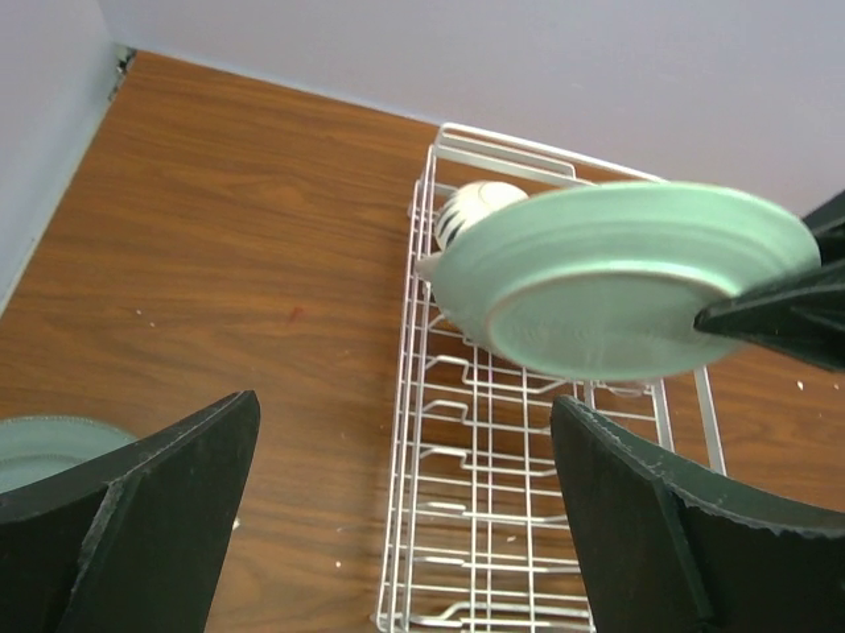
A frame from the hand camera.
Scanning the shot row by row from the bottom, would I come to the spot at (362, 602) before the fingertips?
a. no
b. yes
b. yes
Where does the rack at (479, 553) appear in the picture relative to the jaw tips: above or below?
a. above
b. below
b. below
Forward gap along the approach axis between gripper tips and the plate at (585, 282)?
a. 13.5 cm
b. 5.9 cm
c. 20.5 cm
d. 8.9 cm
d. 8.9 cm
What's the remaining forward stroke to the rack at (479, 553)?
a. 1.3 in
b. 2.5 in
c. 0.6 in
b. 2.5 in
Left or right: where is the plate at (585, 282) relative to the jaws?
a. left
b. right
b. right
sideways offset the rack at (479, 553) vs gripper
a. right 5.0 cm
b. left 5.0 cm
a. right 5.0 cm
